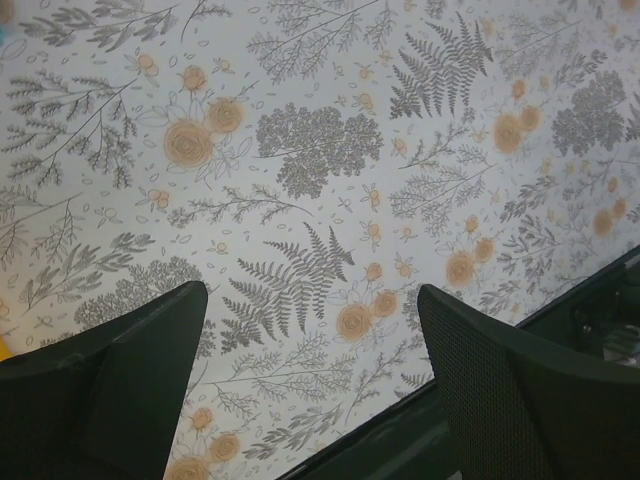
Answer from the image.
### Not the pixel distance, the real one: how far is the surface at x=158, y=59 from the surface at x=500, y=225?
40.9 centimetres.

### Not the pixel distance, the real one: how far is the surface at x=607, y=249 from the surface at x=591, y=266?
4.0 centimetres.

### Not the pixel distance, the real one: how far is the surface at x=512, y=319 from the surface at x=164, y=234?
43.1 centimetres.

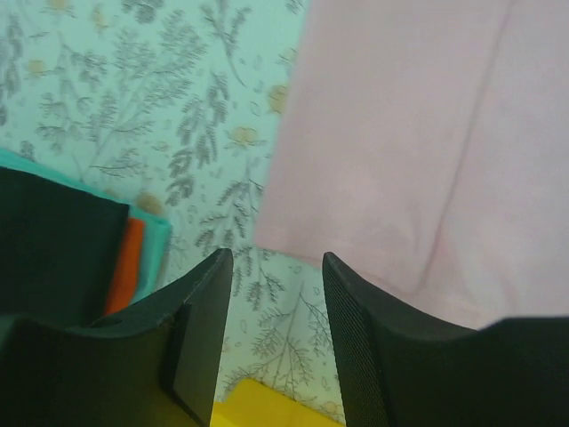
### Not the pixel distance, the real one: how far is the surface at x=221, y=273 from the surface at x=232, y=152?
14.6 centimetres.

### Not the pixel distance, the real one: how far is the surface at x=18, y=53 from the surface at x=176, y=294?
32.8 centimetres.

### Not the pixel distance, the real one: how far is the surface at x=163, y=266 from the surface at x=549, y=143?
28.3 centimetres.

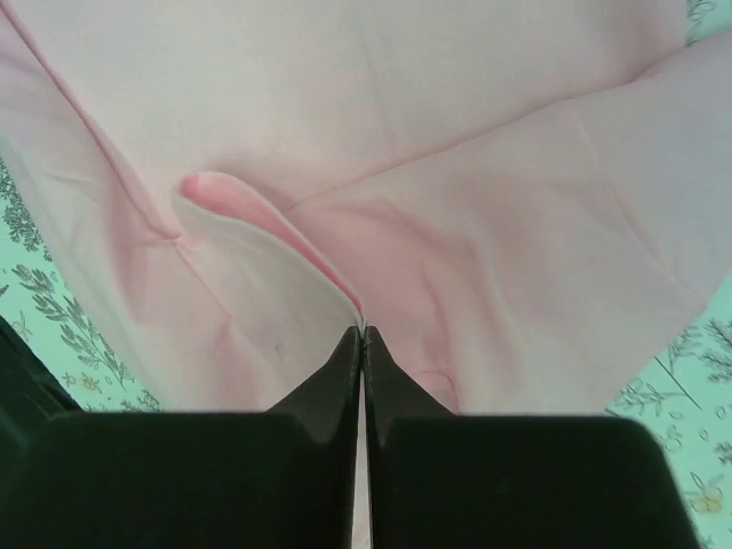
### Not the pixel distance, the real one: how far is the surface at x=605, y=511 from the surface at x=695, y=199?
22.0 centimetres.

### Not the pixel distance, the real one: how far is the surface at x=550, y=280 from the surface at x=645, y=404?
9.6 centimetres.

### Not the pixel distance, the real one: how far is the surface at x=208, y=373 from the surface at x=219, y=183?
10.8 centimetres.

